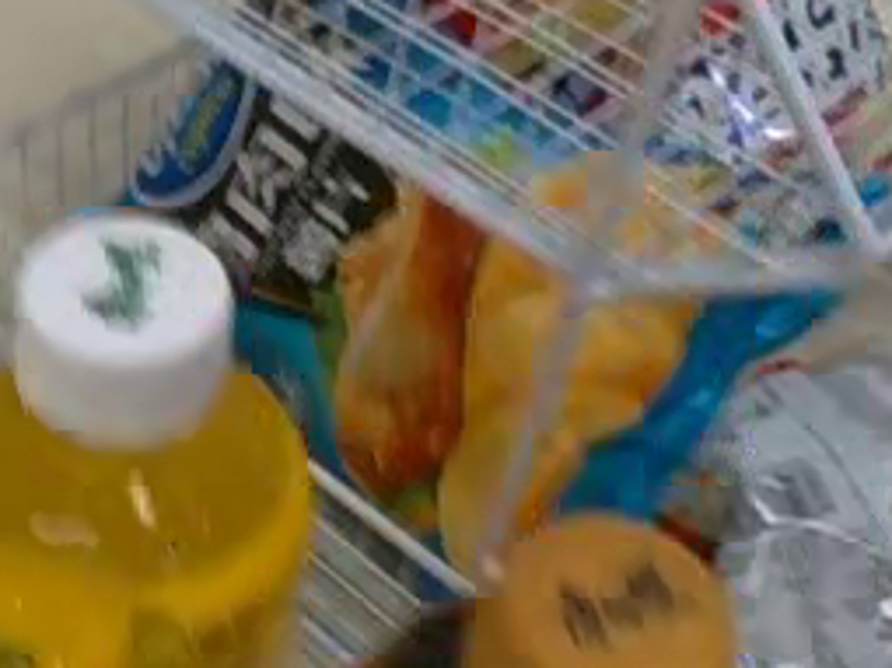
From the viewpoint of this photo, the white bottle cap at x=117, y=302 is 0.186m away.
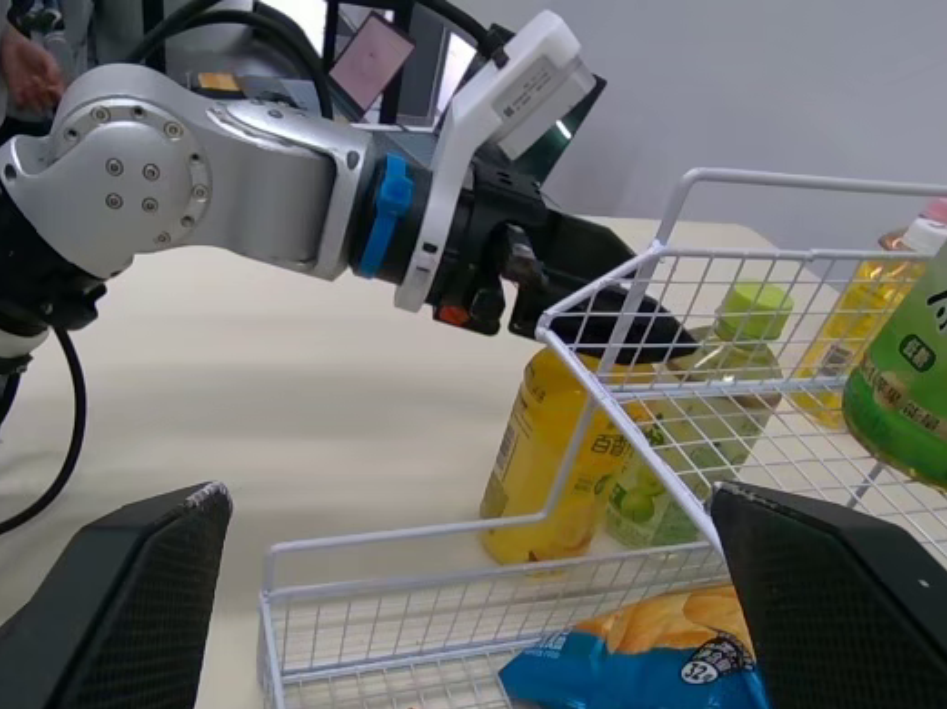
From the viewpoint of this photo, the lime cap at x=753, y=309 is 0.321m away.
